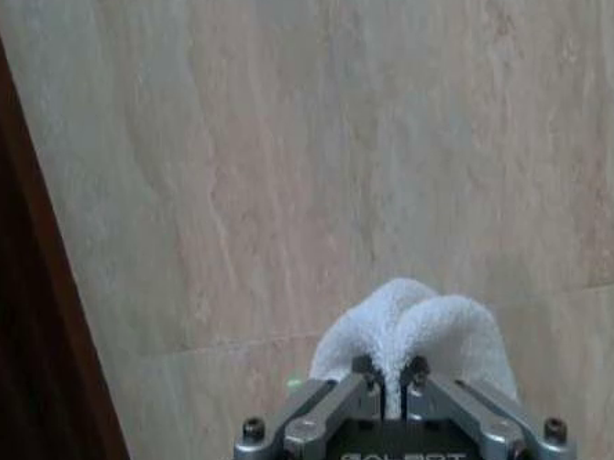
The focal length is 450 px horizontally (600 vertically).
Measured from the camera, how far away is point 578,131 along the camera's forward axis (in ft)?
0.947

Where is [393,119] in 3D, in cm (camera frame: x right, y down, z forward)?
(6.2, -6.0, 31.4)

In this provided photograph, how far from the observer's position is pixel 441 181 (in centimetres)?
31.7

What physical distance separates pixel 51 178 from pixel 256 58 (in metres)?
0.179

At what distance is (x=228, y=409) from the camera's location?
1.309 ft

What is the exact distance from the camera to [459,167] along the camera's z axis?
312 millimetres

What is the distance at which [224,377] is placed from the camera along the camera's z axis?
15.41 inches

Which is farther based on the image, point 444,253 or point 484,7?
point 444,253

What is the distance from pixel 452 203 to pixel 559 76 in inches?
3.80

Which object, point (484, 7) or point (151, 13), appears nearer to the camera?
point (484, 7)

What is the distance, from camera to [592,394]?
0.330m

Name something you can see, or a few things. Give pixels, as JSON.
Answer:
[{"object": "towel", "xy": [410, 325]}]

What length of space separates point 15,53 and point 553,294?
16.43 inches

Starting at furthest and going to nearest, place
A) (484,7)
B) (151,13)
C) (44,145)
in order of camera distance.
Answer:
(44,145), (151,13), (484,7)

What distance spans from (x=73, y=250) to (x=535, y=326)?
1.207 feet

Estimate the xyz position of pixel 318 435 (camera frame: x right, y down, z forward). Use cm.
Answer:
(0.4, 4.6, 13.5)

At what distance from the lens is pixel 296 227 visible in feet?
1.136

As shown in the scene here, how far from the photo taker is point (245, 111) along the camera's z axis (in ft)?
1.088
